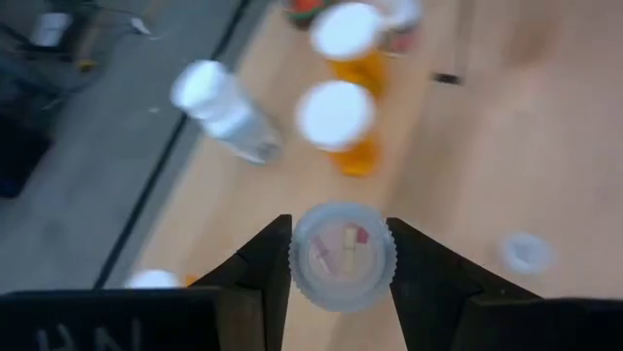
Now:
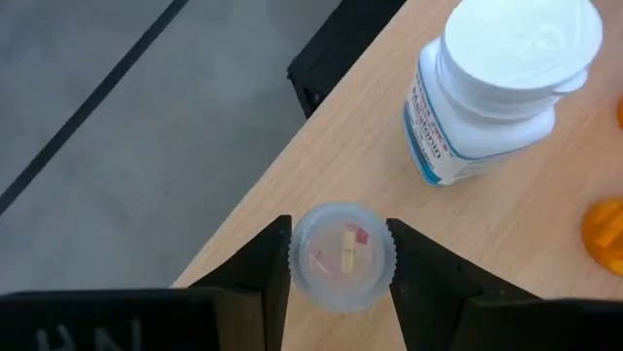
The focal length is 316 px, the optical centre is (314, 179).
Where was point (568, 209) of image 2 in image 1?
[325, 155]
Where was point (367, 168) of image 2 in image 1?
[224, 174]
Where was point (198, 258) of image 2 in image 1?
[144, 254]
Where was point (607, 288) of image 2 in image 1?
[348, 188]
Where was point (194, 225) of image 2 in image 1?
hidden
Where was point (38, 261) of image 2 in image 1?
out of view
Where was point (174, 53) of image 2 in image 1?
[179, 164]
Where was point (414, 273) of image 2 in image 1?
on the gripper
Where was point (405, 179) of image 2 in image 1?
[243, 172]
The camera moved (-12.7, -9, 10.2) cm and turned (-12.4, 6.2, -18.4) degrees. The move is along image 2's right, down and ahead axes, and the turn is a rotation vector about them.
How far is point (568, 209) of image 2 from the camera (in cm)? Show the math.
In image 1: (325, 155)
Lens distortion: small
With the camera's turn undone = (325, 155) rotated by (12.4, -6.2, 18.4) degrees = (310, 84)
Parallax in x = 310 − 568 = -258 px
Pixels from centre = 310 − 314 = -4 px
Depth = (focal length × move right − pixels from centre × move ahead) ÷ parallax = (316 × (-12.7) − (-4) × 10.2) ÷ (-258) = (-4013.2 − (-40.8)) ÷ (-258) = -3972.4 ÷ (-258) = 15.4 cm
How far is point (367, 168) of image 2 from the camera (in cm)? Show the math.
In image 1: (224, 174)
Lens distortion: small
With the camera's turn undone = (224, 174) rotated by (12.4, -6.2, 18.4) degrees = (200, 67)
Parallax in x = 200 − 367 = -167 px
Pixels from centre = 200 − 314 = -114 px
Depth = (focal length × move right − pixels from centre × move ahead) ÷ parallax = (316 × (-12.7) − (-114) × 10.2) ÷ (-167) = (-4013.2 − (-1162.8)) ÷ (-167) = -2850.4 ÷ (-167) = 17.1 cm
